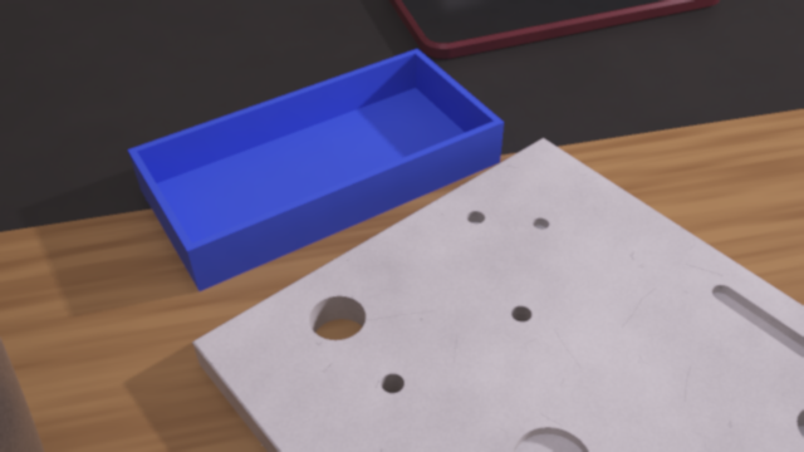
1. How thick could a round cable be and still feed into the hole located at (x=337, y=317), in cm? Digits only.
1.7
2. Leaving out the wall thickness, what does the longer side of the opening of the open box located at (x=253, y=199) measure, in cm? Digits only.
11.6
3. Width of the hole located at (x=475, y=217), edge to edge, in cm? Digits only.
0.6
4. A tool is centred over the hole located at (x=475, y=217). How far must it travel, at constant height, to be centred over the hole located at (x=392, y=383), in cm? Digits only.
7.1
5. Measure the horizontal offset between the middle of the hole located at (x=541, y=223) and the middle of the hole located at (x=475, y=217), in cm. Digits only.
2.2
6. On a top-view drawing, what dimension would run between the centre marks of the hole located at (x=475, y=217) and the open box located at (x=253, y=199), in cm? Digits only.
6.5
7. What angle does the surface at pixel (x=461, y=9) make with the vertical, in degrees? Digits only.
90
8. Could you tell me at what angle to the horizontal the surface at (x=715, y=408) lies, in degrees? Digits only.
0
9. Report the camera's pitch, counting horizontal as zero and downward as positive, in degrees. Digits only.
44
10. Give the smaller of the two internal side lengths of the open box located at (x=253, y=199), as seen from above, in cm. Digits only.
5.4
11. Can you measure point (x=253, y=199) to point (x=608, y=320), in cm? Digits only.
13.1
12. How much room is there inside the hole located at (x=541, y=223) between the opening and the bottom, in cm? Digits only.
0.4
